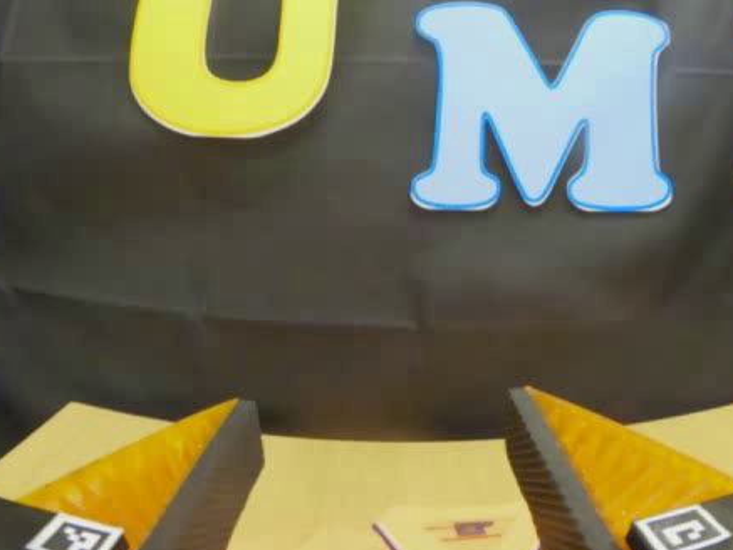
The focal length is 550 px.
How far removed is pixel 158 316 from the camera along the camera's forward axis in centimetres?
76.8

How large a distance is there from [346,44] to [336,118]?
0.396ft

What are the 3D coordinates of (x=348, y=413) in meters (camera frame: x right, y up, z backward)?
(-0.028, -0.240, -0.788)

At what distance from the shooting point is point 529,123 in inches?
26.64

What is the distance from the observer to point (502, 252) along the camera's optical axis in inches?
28.57

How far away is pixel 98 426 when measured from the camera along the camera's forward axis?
71.4 centimetres

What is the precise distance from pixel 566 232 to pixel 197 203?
52.3 cm

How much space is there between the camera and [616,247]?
2.338 feet

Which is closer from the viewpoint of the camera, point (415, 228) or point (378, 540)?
point (378, 540)

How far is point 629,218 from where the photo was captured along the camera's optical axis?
2.309 feet

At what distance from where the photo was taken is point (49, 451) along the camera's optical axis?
0.617m

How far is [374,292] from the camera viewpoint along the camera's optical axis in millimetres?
746

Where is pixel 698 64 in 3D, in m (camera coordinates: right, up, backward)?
(0.518, 0.338, -0.650)

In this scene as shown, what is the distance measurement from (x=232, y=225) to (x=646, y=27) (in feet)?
2.287

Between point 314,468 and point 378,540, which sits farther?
point 314,468

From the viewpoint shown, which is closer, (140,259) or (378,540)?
(378,540)

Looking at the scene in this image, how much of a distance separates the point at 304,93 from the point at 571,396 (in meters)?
0.648

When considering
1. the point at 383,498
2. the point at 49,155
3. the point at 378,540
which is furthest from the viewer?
the point at 49,155

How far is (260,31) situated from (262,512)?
0.730 metres

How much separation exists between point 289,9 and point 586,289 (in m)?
0.630

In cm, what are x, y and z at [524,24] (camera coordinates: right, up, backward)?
(22.7, 39.4, -65.5)

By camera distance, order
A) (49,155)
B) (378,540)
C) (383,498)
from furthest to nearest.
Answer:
(49,155), (383,498), (378,540)

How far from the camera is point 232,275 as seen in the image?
2.459 feet
